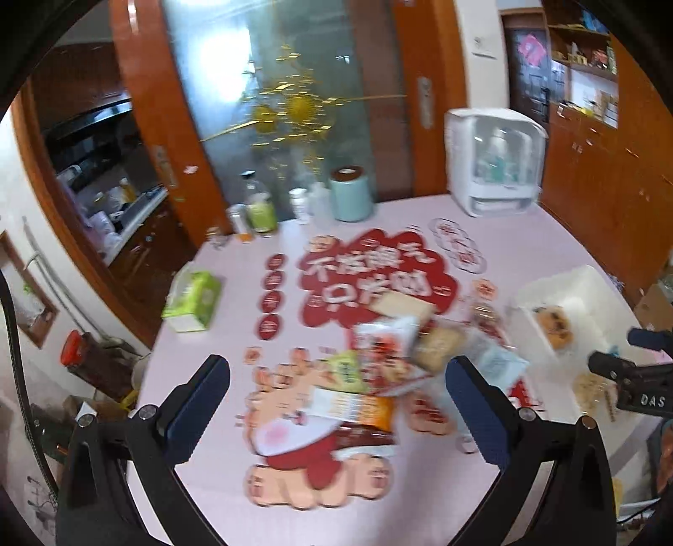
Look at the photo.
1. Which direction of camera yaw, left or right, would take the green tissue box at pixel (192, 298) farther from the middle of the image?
right
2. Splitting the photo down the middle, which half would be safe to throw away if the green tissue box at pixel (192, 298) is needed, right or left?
right
